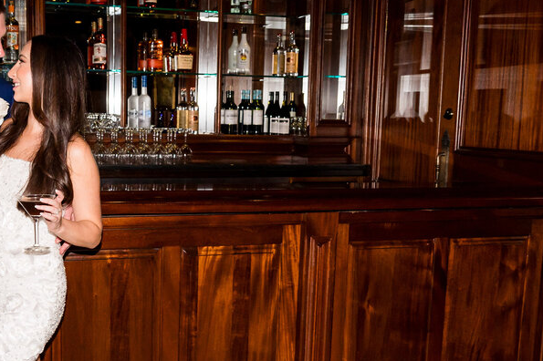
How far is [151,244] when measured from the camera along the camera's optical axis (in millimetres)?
2814

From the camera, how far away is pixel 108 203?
2.67 meters

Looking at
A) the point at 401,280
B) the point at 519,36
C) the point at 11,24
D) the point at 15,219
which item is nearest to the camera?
the point at 15,219

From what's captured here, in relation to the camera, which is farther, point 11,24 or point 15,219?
point 11,24

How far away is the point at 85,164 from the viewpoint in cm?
215

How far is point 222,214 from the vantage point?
291 cm

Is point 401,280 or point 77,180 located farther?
point 401,280

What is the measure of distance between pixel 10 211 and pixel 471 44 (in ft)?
10.5

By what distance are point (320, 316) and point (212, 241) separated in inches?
23.6

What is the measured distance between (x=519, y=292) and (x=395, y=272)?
71 centimetres

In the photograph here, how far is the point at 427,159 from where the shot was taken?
16.4 feet

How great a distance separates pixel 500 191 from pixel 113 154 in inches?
102

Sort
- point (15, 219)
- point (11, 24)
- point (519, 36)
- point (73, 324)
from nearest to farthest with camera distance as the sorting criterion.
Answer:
1. point (15, 219)
2. point (73, 324)
3. point (519, 36)
4. point (11, 24)

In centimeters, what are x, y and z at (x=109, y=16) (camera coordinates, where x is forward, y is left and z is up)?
(522, 115, 116)

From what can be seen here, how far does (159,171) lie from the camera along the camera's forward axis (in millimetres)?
4803

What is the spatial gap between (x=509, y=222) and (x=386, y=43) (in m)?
2.40

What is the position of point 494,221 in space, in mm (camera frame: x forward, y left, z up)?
(3480, -1026, -194)

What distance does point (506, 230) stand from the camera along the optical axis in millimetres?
3515

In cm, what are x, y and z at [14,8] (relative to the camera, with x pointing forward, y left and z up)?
(485, 172, 115)

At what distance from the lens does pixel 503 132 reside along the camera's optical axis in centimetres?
415

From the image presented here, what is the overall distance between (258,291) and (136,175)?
1902mm

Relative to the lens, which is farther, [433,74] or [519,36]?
[433,74]

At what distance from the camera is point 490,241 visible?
11.4ft
